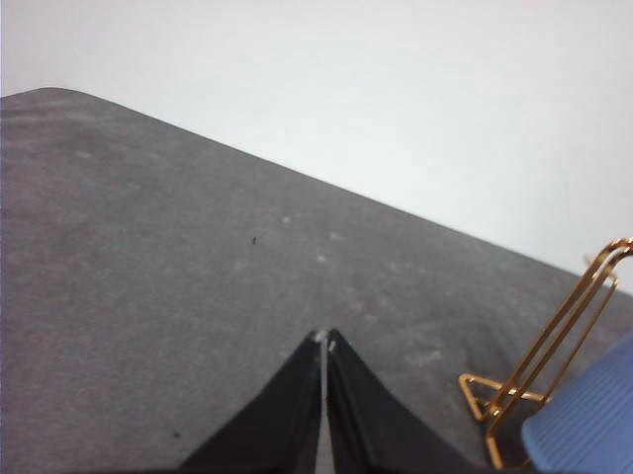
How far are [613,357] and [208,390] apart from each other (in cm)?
25.1

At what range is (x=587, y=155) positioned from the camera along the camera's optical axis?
0.736 meters

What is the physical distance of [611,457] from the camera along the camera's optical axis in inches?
9.82

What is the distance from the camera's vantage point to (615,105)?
70.2cm

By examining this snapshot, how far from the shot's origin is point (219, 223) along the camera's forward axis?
1.638ft

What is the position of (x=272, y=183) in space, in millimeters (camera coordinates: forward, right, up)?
(675, -78, 82)

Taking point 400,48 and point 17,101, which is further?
point 400,48

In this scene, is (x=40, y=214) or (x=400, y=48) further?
(x=400, y=48)

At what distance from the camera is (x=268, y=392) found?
8.9 centimetres

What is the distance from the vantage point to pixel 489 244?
806 millimetres

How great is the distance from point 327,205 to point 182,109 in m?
0.289

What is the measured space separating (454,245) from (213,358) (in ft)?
1.673

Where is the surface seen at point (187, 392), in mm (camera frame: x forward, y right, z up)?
(285, -86, -98)

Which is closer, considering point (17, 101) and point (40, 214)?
point (40, 214)

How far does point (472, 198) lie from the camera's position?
0.777m

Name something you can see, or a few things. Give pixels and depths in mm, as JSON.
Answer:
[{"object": "cup", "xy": [589, 424], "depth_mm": 262}]

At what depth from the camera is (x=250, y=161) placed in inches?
28.66

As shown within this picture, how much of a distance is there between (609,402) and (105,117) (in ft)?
2.250
